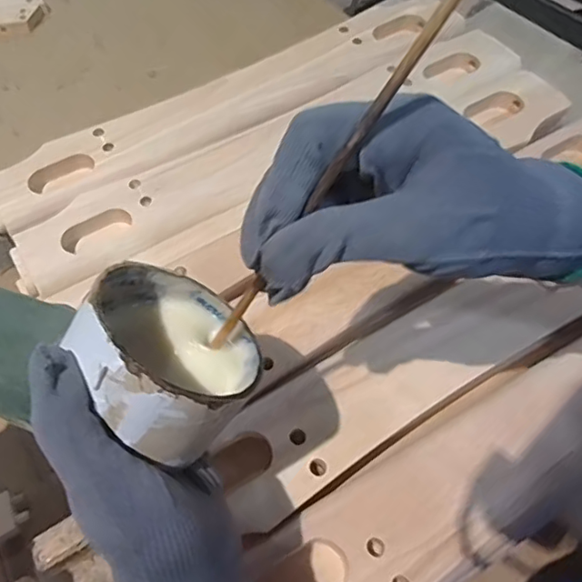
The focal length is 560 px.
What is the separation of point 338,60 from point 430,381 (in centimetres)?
33.6

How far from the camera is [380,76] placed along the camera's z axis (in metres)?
0.546

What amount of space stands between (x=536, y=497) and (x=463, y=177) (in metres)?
0.237

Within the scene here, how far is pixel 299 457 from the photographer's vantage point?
1.159 feet

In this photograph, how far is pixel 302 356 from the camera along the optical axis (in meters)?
0.390

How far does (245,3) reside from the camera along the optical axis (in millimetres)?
924

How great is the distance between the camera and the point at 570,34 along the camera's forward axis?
0.698m

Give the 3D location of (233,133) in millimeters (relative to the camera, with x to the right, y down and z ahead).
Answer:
(-54, -141, 497)

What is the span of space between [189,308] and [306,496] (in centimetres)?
14.5

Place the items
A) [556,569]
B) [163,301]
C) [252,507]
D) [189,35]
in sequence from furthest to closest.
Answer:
[189,35], [556,569], [252,507], [163,301]

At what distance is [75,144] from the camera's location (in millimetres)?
483

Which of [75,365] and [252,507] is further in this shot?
[252,507]

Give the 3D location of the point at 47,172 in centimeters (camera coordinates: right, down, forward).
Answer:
(-21.7, -10.6, 47.5)

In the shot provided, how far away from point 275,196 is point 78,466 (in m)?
0.121

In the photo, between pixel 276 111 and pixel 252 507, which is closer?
pixel 252 507

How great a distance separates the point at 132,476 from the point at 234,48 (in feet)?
2.686

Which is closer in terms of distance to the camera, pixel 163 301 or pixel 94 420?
pixel 94 420

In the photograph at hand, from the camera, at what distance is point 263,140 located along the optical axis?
48.9 centimetres

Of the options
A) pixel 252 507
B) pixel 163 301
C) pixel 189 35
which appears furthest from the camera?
pixel 189 35

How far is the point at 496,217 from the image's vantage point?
0.210 meters

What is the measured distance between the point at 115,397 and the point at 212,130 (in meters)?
0.345

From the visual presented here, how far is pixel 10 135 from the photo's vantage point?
30.37 inches

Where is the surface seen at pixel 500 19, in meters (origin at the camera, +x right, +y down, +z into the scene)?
(0.248, -0.330, 0.722)
